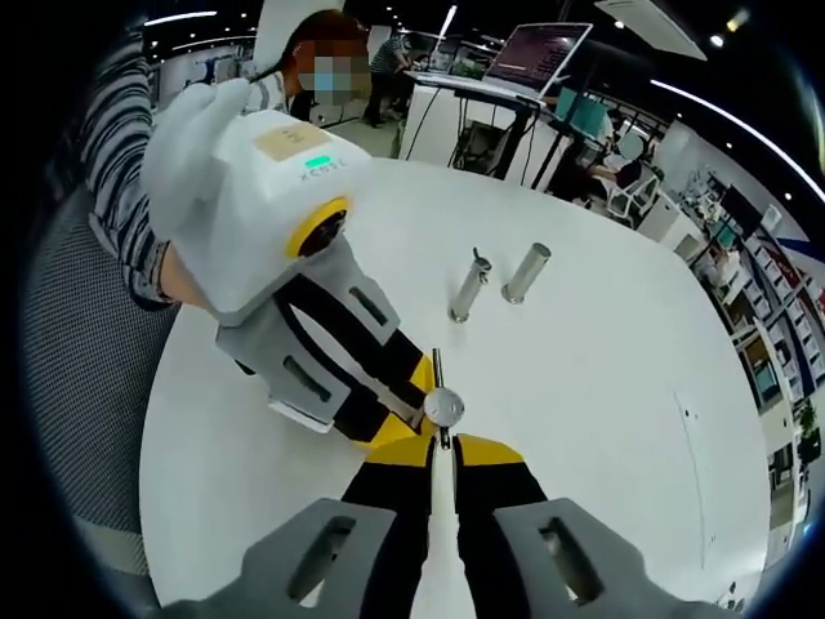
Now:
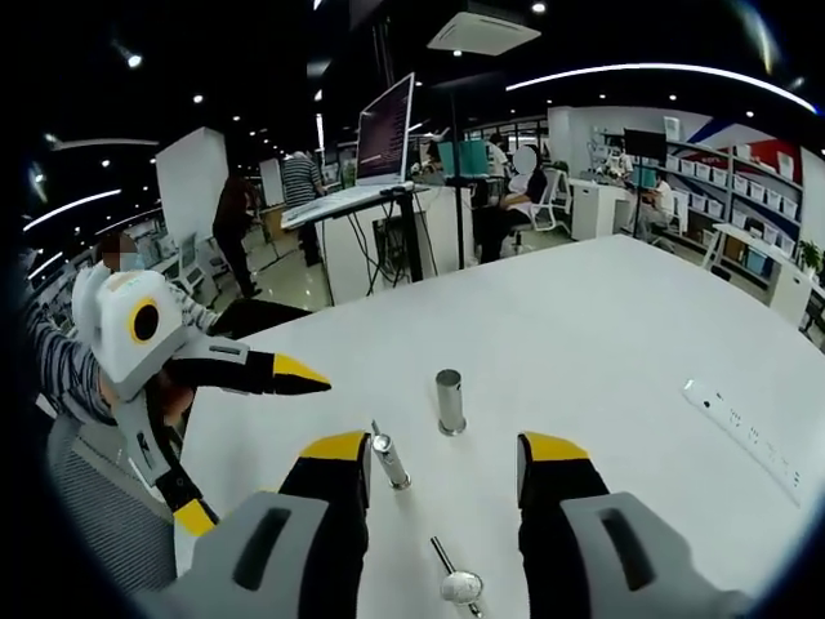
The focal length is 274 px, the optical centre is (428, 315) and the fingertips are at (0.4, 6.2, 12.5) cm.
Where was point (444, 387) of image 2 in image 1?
[537, 255]
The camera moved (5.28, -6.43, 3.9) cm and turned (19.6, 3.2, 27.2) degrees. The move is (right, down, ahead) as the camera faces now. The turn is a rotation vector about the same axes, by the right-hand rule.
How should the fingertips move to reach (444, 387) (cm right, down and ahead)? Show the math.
Same point in image 1: (537, 255)
Lens distortion: too large to triangulate
Depth by eye ≈ 19.8 cm
Right of the camera ≈ 1.2 cm
Down from the camera ≈ 5.4 cm
Offset = (right, down, depth) - fingertips = (1.2, 5.4, 19.8) - (0.4, 6.2, 12.5) = (0.8, -0.8, 7.3) cm
If I closed now, would that point be between the fingertips? no
